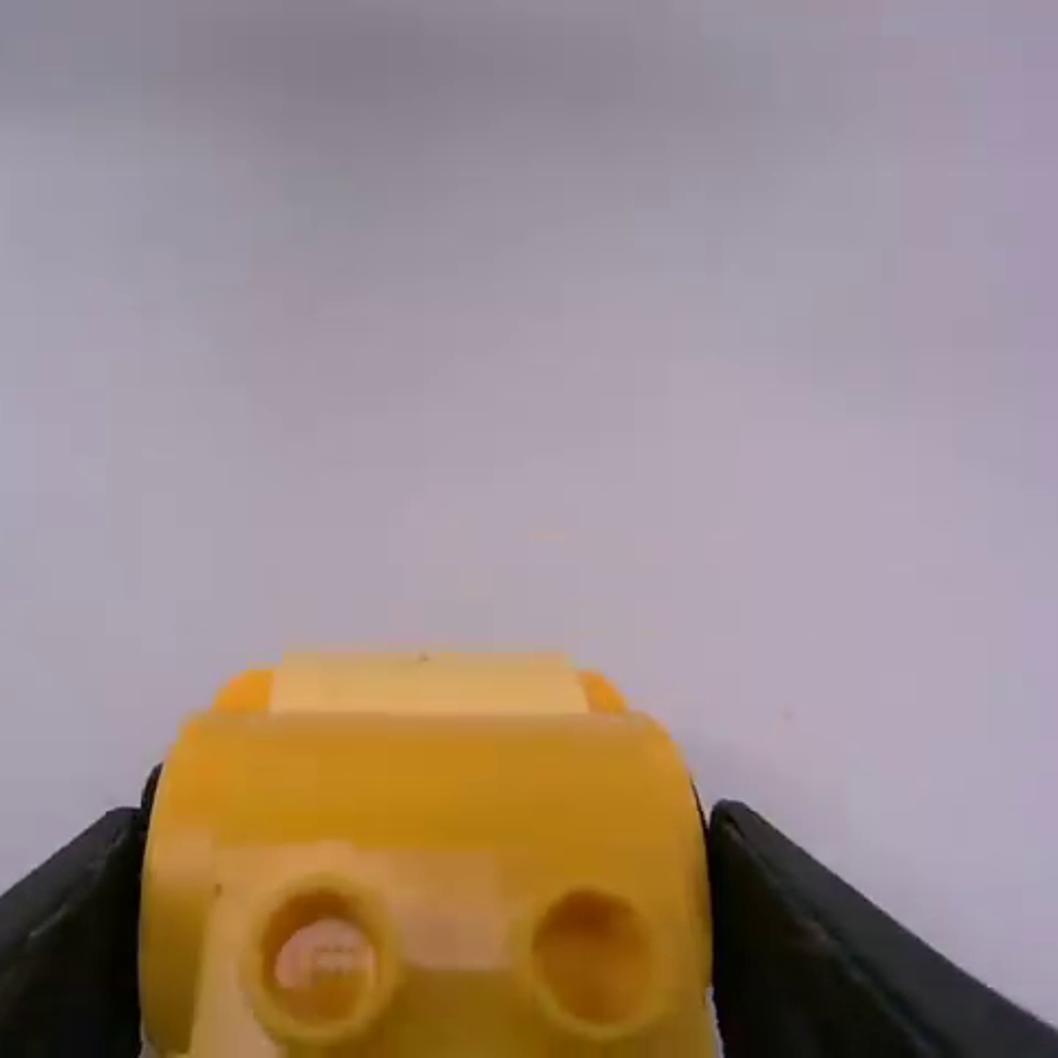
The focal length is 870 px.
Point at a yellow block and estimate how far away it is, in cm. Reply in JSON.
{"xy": [415, 854], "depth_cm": 7.3}
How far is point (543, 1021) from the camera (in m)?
0.068
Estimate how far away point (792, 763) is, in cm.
12.5
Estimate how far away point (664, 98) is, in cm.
23.0
